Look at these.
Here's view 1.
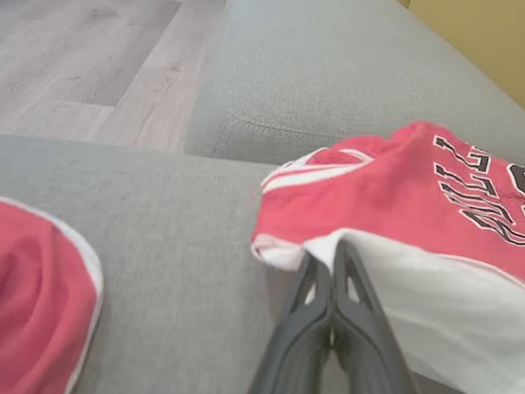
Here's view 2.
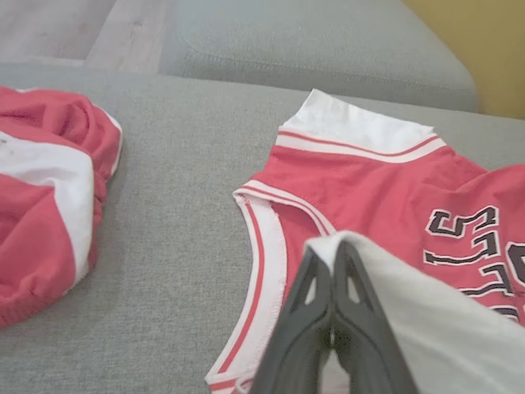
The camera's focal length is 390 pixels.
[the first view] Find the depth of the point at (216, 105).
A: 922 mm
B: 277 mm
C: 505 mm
C
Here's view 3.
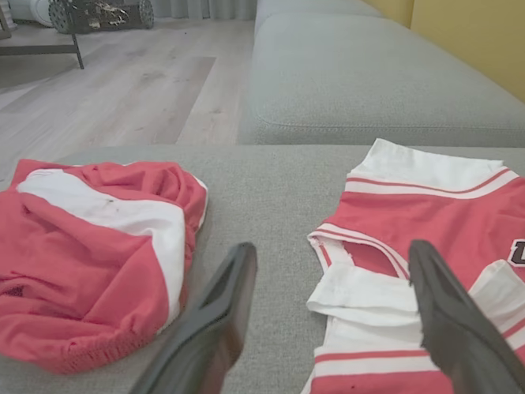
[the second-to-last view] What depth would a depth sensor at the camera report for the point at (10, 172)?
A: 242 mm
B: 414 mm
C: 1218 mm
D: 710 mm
A
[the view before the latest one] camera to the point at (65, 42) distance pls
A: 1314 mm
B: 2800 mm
A
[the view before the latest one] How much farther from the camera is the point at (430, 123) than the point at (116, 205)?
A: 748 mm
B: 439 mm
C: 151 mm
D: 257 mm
C
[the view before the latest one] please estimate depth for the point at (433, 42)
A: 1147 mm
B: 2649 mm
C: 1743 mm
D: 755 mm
D
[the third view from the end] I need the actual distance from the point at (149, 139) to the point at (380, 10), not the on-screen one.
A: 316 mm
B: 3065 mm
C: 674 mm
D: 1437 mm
C
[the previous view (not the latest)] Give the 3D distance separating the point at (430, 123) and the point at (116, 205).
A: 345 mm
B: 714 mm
A
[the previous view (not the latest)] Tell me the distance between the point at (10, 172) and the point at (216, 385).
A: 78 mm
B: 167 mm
B
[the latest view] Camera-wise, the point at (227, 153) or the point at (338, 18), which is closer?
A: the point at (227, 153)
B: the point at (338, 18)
A
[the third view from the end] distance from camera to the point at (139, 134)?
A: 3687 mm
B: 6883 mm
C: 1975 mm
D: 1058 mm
D
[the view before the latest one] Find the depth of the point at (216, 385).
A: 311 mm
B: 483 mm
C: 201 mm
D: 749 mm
C
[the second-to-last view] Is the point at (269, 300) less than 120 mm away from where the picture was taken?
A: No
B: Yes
A
